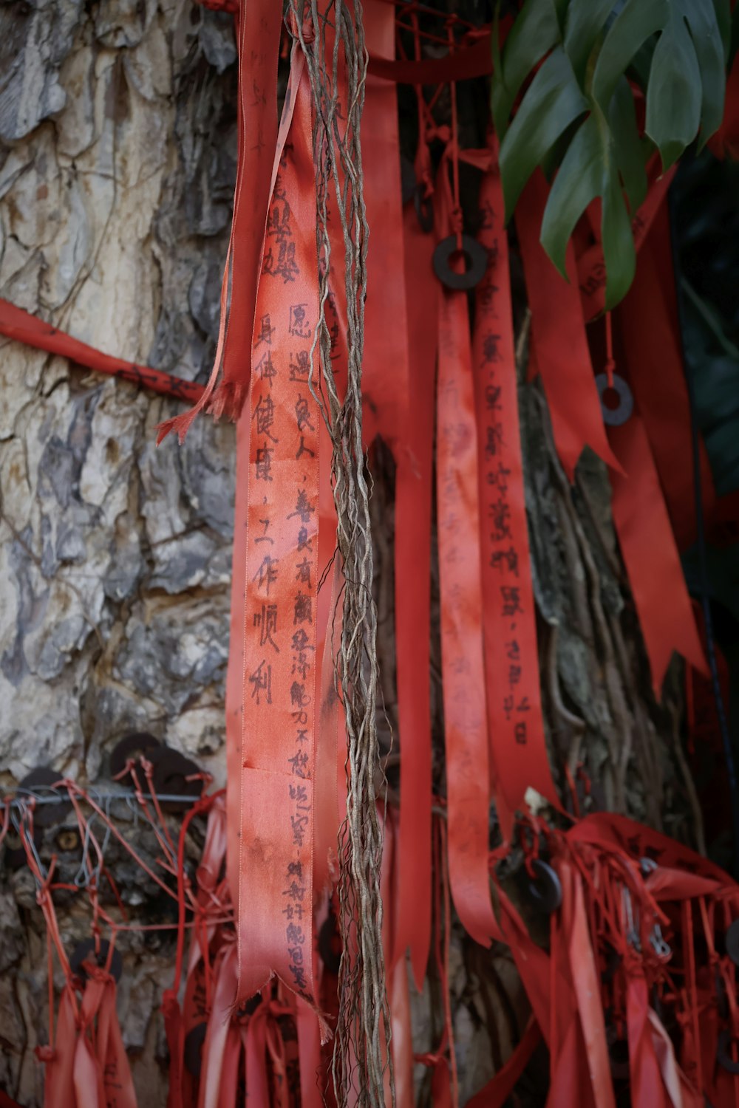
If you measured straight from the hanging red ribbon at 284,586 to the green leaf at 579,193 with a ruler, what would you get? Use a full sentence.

The direct distance between the hanging red ribbon at 284,586 and the green leaf at 579,193 works out to 36.7 centimetres.

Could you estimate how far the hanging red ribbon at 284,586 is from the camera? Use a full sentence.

The z-distance from the camera to the hanging red ribbon at 284,586 is 79.8 centimetres.

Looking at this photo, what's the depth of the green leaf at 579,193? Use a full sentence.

The green leaf at 579,193 has a depth from the camera of 97.0 centimetres.

